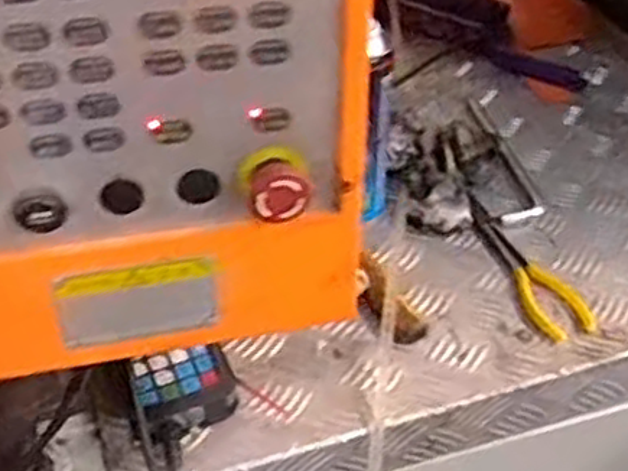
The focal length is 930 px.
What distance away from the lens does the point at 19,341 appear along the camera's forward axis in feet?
1.913

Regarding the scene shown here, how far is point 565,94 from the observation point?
1188 millimetres

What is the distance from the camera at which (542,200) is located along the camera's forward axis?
39.57 inches

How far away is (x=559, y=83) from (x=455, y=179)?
0.957ft

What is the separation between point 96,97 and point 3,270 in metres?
0.123

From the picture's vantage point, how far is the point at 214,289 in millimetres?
595

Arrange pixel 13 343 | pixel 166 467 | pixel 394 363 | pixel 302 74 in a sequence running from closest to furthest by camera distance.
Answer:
pixel 302 74 < pixel 13 343 < pixel 166 467 < pixel 394 363

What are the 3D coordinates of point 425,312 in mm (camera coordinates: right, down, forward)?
(106, 73, 879)

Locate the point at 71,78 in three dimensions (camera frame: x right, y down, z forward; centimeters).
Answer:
(-12.6, -8.1, 49.3)

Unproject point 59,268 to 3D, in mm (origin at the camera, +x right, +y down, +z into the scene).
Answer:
(-150, 19, 560)

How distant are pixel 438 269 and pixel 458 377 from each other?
13.3 centimetres

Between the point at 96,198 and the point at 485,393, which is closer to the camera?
the point at 96,198

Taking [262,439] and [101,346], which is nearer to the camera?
[101,346]

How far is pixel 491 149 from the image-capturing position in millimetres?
1037

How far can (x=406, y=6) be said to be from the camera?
1295 millimetres

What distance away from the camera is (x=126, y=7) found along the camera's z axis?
476mm

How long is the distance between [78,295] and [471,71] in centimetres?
76.1

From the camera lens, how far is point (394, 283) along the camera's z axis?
890 millimetres

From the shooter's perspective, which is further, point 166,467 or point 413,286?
point 413,286

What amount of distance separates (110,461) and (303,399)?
169mm

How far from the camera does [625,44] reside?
121.2cm

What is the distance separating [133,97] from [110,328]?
16.2 centimetres

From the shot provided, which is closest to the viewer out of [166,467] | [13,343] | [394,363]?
[13,343]
